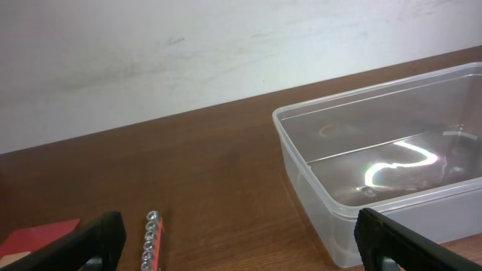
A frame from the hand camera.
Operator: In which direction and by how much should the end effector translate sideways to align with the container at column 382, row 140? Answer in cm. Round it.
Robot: 22 centimeters to the right.
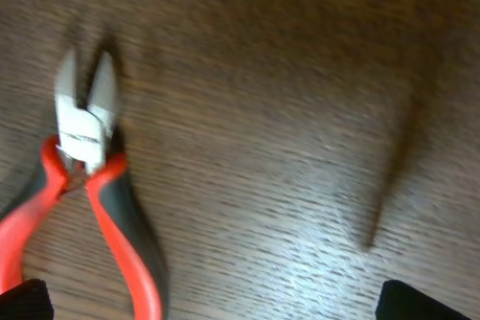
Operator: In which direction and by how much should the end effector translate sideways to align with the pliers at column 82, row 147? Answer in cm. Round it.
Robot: 4 centimeters to the left.
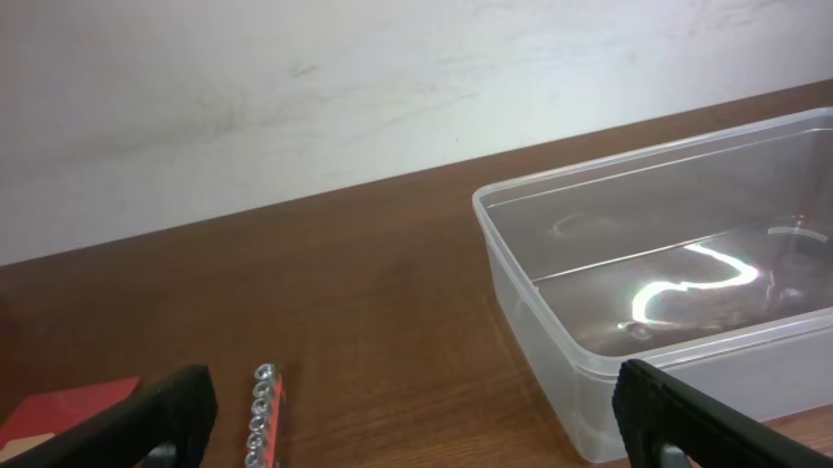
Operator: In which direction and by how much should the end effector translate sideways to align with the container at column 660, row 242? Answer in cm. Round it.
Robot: 22 centimeters to the right.
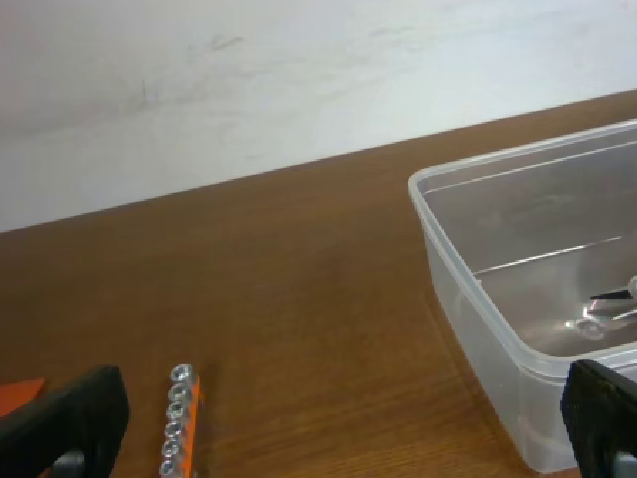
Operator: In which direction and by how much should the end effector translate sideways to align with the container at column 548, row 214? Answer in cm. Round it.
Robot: 15 centimeters to the right.
